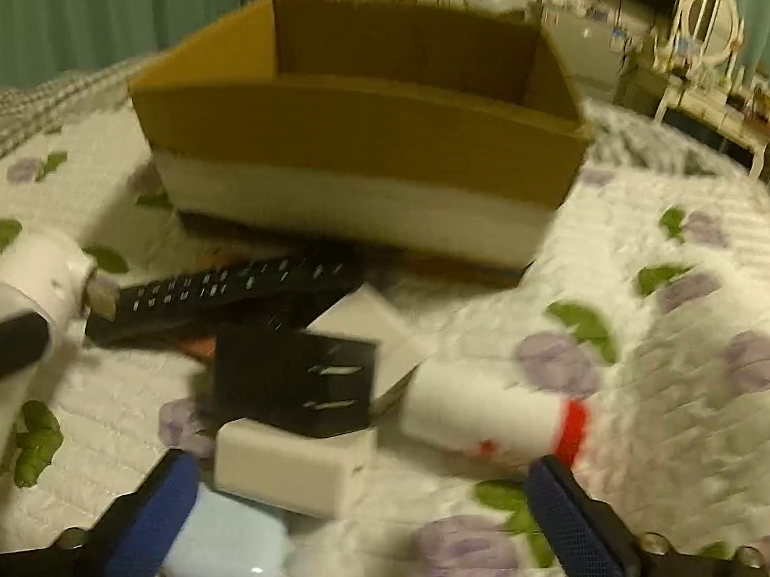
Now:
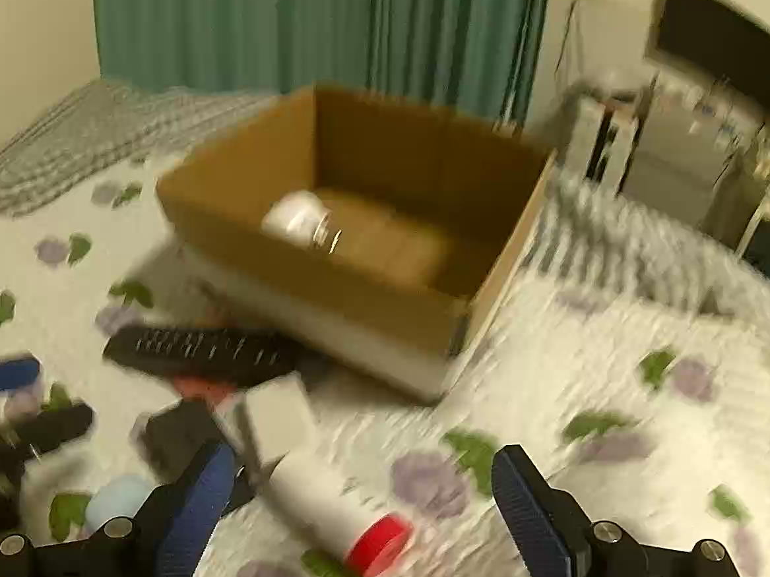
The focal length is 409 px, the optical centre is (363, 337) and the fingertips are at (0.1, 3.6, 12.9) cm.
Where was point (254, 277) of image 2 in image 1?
[281, 167]
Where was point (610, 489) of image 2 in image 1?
[717, 314]
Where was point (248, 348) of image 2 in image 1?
[297, 266]
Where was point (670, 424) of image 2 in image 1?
[714, 265]
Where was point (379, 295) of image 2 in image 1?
[473, 135]
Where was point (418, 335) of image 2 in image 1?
[524, 183]
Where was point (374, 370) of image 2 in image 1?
[456, 254]
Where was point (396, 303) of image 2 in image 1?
[499, 140]
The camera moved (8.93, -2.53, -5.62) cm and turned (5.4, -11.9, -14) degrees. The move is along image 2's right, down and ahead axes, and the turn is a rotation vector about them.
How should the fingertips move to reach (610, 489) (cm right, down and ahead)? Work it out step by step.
In image 1: (717, 314)
Lens distortion: too large to triangulate
Depth ≈ 16.8 cm
Right of the camera ≈ 12.4 cm
Down from the camera ≈ 7.6 cm
From the fingertips = (right, down, depth) - fingertips = (12.4, 7.6, 16.8) - (0.1, 3.6, 12.9) = (12.3, 4.0, 3.9) cm
Would closing now pinch that exact spot? no
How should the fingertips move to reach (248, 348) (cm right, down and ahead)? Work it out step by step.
In image 1: (297, 266)
Lens distortion: small
With the camera's turn undone = (297, 266) rotated by (-5.4, 11.9, 14) degrees = (396, 302)
Disparity in x = 396 - 248 = 148 px
Pixels from centre = 396 - 363 = 33 px
Depth = (focal length × move right - pixels from centre × move ahead) / disparity = (409 × 8.93 - 33 × (-5.62)) / 148 = (3652.37 - (-185.46)) / 148 = 3837.83 / 148 = 25.9 cm
Right of the camera ≈ -7.5 cm
Down from the camera ≈ 0.7 cm
From the fingertips = (right, down, depth) - fingertips = (-7.5, 0.7, 25.9) - (0.1, 3.6, 12.9) = (-7.6, -2.9, 13.0) cm
Would closing now pinch that exact spot? no
